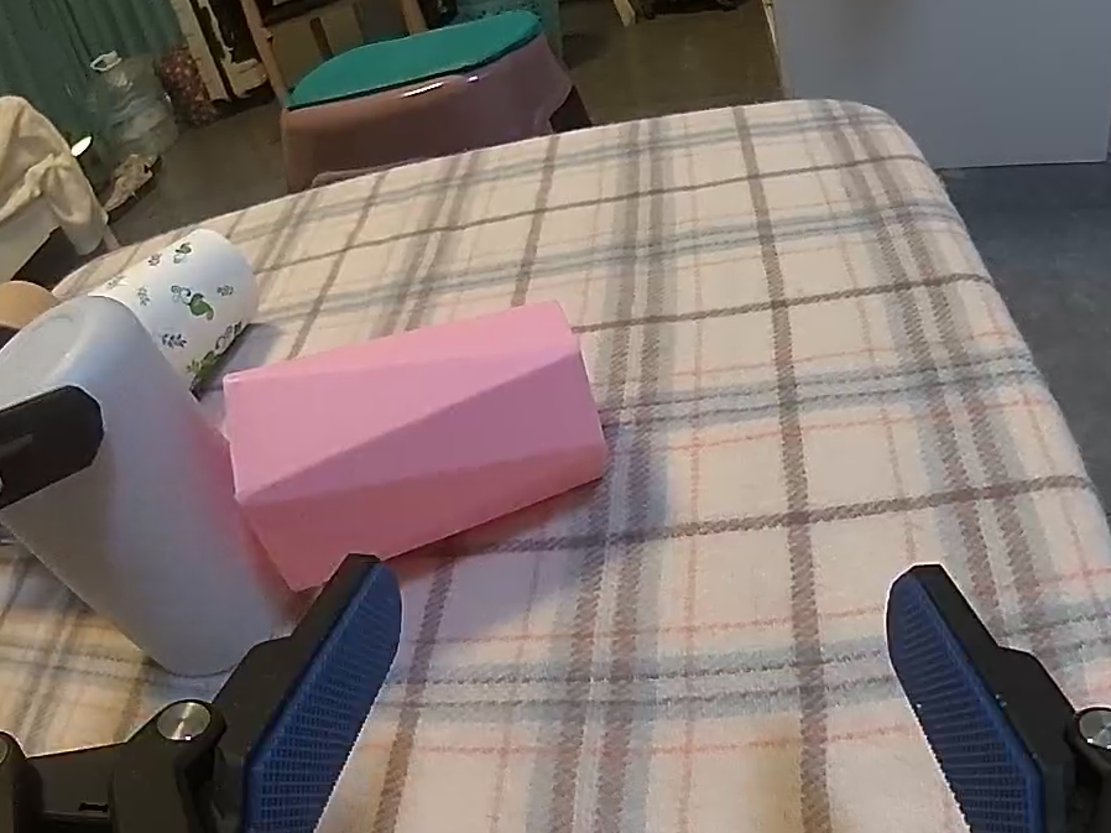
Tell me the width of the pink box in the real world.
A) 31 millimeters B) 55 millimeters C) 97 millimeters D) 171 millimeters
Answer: B)
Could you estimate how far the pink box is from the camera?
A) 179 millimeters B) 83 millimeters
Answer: A)
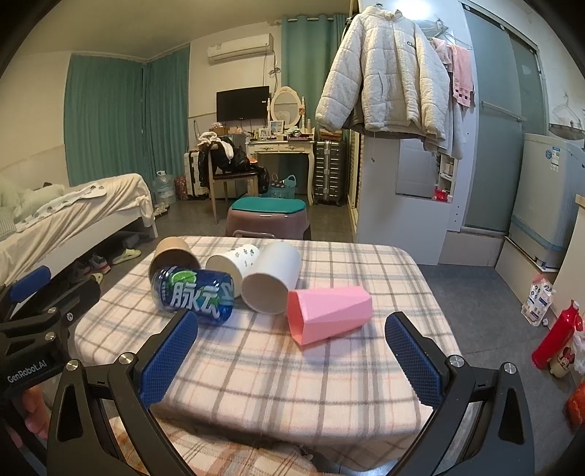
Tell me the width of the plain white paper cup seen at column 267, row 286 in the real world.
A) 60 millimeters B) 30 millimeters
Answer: A)
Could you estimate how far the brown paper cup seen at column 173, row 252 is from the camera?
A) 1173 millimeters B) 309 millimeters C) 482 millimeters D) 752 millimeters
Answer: B)
